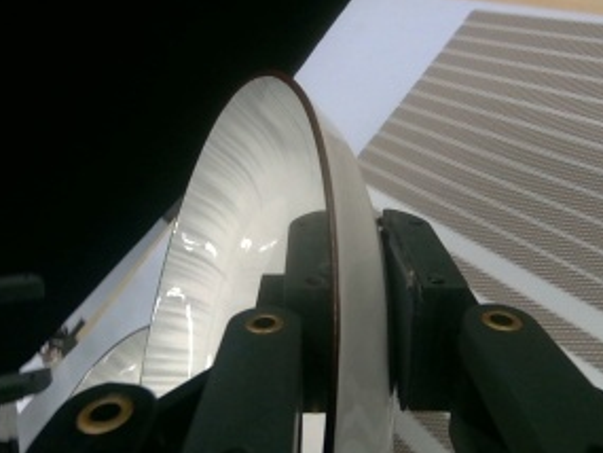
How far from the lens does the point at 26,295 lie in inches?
14.79

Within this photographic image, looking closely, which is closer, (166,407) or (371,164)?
(166,407)

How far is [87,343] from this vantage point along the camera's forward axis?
1.330 feet

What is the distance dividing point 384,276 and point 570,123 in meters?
0.215

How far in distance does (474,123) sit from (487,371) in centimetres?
24.9

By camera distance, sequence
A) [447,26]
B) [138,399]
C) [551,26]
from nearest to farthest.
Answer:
[138,399] < [551,26] < [447,26]

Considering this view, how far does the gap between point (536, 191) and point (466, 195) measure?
0.037 m

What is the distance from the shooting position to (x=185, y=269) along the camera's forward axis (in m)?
0.223

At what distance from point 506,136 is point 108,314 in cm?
34.8

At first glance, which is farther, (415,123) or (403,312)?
(415,123)

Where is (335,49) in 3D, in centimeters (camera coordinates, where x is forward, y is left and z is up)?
(40.2, -3.0, 15.6)

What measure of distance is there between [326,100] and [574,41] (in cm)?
17.9

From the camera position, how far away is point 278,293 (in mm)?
83

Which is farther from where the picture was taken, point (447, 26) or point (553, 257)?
point (447, 26)

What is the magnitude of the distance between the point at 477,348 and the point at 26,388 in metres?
0.337

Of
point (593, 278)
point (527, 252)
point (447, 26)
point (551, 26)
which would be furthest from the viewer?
point (447, 26)

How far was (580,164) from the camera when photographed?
0.233 meters

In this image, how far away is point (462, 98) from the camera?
0.975 feet

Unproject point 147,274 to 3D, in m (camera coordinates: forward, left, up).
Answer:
(0.404, 0.135, -0.041)

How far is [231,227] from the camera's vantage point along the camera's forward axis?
0.225 metres

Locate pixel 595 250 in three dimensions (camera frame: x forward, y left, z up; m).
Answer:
(0.210, -0.137, -0.011)

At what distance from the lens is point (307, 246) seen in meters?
0.092

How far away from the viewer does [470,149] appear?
10.84 inches
